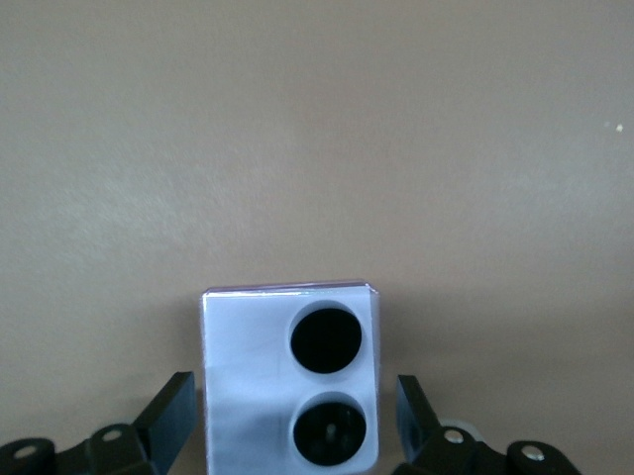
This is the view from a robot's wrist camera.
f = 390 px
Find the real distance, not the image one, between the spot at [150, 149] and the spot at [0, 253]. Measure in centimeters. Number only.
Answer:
7.6
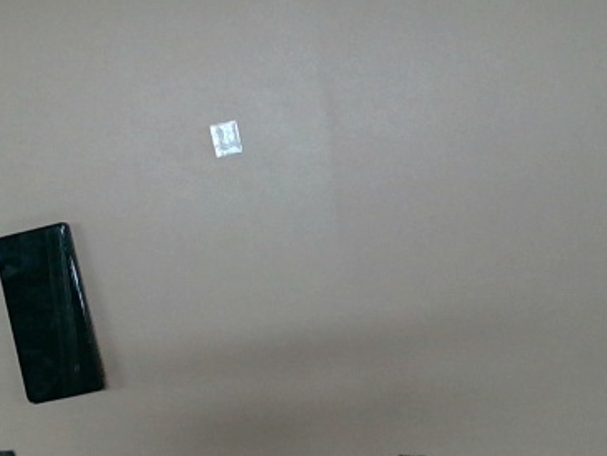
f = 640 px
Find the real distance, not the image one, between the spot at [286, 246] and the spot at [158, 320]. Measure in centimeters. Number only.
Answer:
13.5
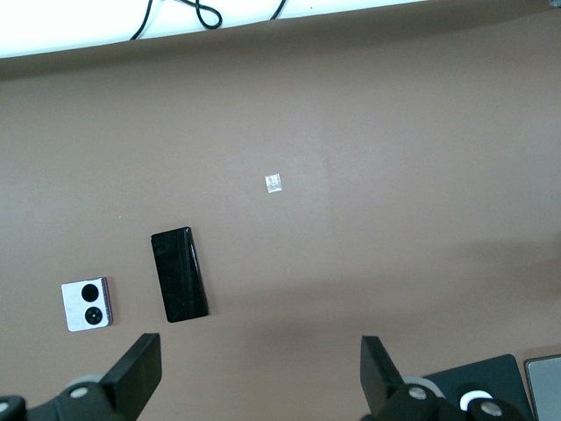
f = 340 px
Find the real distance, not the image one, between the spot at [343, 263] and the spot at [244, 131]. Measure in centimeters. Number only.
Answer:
28.4
